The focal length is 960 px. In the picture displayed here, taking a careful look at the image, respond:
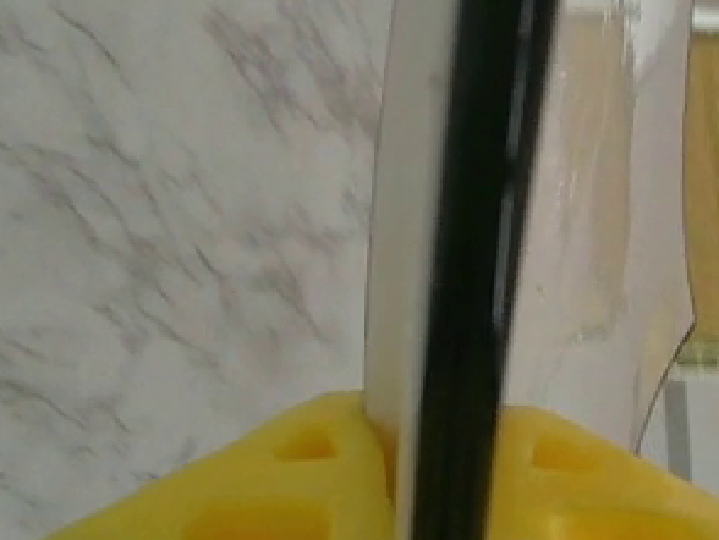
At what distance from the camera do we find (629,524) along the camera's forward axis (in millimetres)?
71

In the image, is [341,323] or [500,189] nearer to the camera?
[500,189]

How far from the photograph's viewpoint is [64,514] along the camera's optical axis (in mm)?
253

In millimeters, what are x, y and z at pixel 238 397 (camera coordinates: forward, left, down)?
(330, 40, 42)

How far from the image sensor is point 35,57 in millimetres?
245

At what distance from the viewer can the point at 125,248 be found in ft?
0.91

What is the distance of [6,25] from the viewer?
23.5 centimetres

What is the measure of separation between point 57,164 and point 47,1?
0.140 feet

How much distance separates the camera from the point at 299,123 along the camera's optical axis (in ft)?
1.24

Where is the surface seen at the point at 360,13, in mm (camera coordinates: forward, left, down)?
(436, -1, -119)

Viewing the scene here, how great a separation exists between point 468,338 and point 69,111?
223 millimetres

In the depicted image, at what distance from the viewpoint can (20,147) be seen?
9.46 inches

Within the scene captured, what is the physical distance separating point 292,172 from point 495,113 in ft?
1.06

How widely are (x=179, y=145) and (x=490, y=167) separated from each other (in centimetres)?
26.1

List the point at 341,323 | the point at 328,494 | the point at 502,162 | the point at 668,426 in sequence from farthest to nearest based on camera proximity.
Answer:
the point at 668,426 > the point at 341,323 > the point at 328,494 > the point at 502,162

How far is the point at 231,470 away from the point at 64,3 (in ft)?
0.68

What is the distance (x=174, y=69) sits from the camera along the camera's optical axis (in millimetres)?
302

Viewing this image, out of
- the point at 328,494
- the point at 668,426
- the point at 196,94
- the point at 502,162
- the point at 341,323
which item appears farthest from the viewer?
the point at 668,426

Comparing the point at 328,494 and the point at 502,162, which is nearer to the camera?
the point at 502,162

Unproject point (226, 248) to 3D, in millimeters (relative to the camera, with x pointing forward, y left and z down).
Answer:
(326, 44, -8)

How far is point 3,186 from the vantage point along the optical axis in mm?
235

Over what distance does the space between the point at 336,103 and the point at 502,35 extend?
1.204 feet

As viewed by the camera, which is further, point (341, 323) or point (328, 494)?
point (341, 323)
